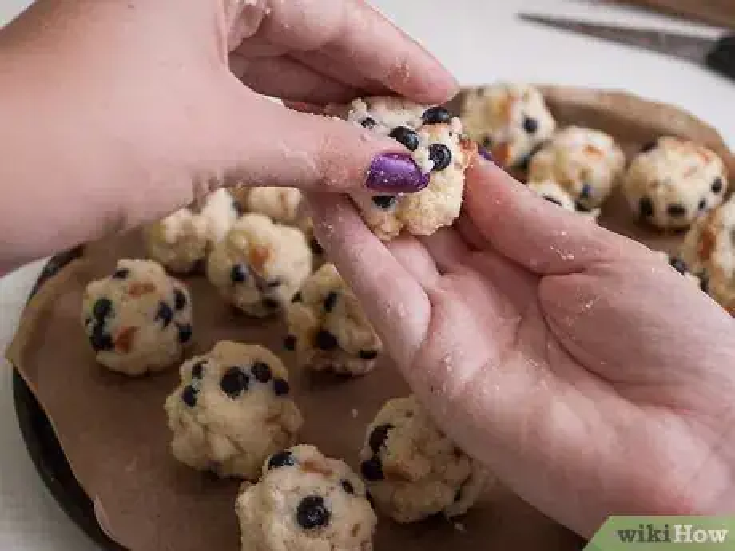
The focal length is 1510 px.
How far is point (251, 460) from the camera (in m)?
0.423
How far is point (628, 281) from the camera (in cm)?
38.4
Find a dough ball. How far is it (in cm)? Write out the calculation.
Location: (430, 158)
Edges: (409, 101), (424, 233)
Size in the image = sqrt((424 - 409)^2 + (233 - 101)^2) = 133 px
True size: about 3.5 cm
Depth = focal length * true size / size in the image = 1510 * 3.5 / 133 = 39.7 cm
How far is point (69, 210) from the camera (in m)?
0.331
